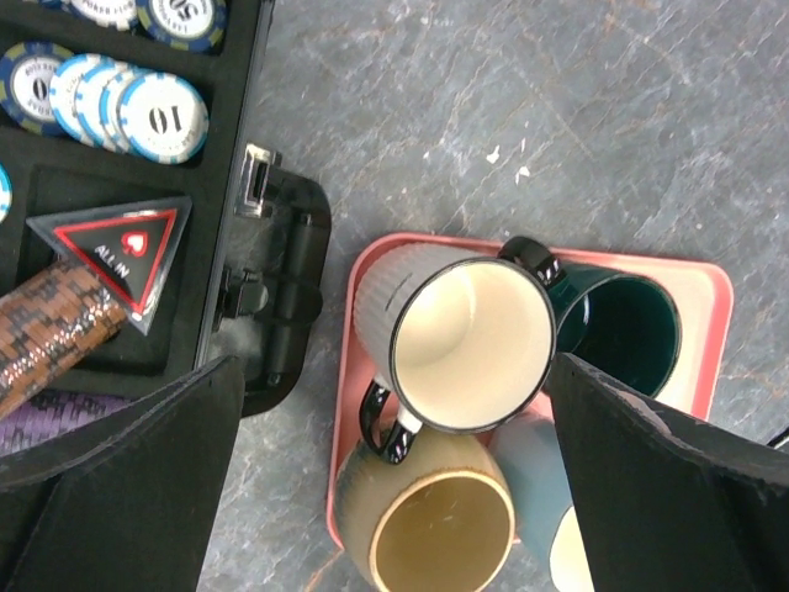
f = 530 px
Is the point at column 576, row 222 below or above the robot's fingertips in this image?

above

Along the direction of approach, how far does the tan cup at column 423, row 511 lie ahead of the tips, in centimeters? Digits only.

3.4

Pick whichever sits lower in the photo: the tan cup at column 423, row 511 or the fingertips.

the tan cup at column 423, row 511

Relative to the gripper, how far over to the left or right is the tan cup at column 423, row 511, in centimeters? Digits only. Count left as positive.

-1.7

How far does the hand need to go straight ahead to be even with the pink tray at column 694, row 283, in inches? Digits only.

7.4

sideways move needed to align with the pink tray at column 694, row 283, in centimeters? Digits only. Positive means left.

-23.2

